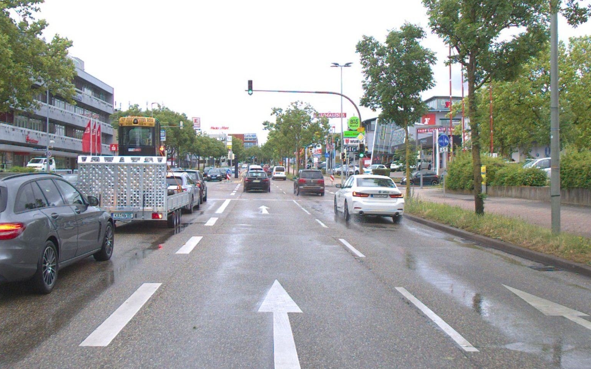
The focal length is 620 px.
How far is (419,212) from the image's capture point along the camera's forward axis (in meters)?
21.8

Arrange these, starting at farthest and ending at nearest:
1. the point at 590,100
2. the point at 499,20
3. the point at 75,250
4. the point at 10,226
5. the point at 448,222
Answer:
the point at 590,100 > the point at 448,222 > the point at 499,20 > the point at 75,250 > the point at 10,226

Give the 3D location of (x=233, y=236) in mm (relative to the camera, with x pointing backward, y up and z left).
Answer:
(-14442, -1154, 1455)

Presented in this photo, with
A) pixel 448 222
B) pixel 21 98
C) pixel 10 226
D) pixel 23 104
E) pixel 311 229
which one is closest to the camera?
pixel 10 226

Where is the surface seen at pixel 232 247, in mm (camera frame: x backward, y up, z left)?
(-12548, -1211, 1290)

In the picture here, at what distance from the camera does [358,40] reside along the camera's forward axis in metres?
26.0

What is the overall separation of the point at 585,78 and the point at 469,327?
154ft

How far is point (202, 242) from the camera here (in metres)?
13.1

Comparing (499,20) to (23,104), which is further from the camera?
(23,104)

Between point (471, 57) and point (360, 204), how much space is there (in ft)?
16.8

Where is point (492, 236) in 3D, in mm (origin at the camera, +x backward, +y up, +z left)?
(-14374, -1132, -4520)

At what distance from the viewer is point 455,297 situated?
7.84 m

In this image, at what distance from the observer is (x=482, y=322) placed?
661cm

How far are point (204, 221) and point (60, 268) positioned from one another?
10.8 meters

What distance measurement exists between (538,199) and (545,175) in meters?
2.30

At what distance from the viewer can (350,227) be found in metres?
18.2

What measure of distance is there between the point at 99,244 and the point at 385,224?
1092cm

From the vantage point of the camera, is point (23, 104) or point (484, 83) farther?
point (23, 104)

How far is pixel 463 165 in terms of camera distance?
34936 millimetres

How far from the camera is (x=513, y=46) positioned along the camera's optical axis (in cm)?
1624

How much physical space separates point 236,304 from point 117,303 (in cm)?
138

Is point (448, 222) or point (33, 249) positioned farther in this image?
point (448, 222)

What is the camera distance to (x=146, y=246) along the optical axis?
14.7 metres
